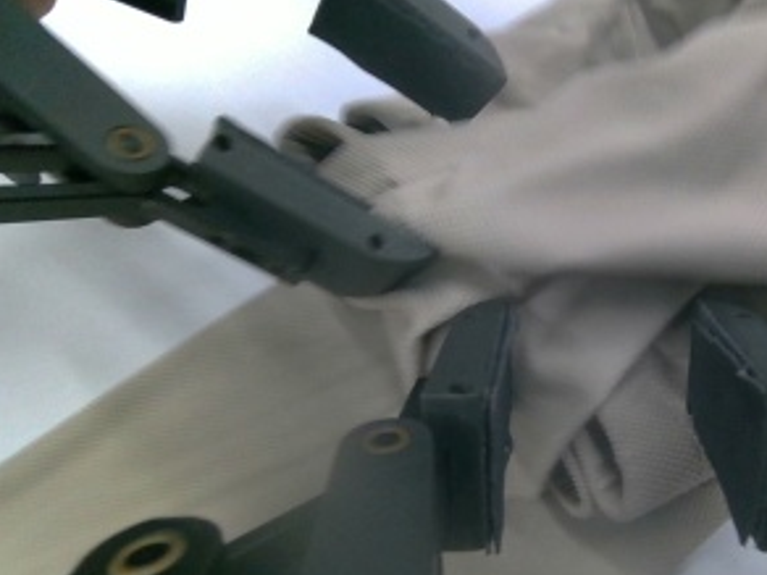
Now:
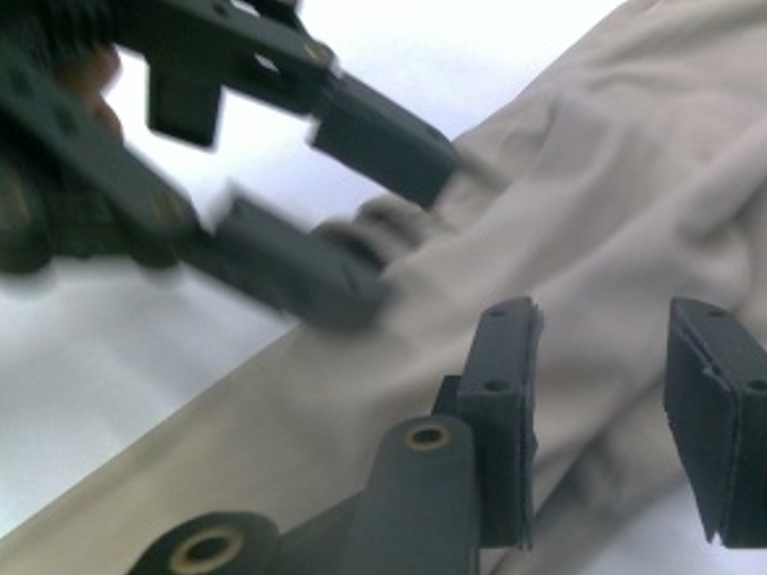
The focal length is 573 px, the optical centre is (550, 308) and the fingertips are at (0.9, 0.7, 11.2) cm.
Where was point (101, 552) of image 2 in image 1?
[68, 519]
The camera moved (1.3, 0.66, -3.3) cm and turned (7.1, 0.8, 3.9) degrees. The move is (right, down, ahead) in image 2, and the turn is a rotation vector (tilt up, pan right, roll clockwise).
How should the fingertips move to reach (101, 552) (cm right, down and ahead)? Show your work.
Match in image 1: (68, 519)
Lens distortion: small
Corrected for the turn = (68, 519) rotated by (-7.1, -0.8, -3.9) degrees = (43, 643)
Parallax in y = 643 - 552 = 91 px
Pixels from centre = 643 - 308 = 335 px
Depth = (focal length * move down - pixels from centre * move ahead) / parallax = (573 * 0.66 - 335 * (-3.3)) / 91 = (378.18 - (-1105.5)) / 91 = 1483.68 / 91 = 16.3 cm
Right of the camera: about -12.9 cm
Down from the camera: about 7.1 cm
From the fingertips = (right, down, depth) - fingertips = (-12.9, 7.1, 16.3) - (0.9, 0.7, 11.2) = (-13.8, 6.4, 5.1) cm
Between the fingers? no
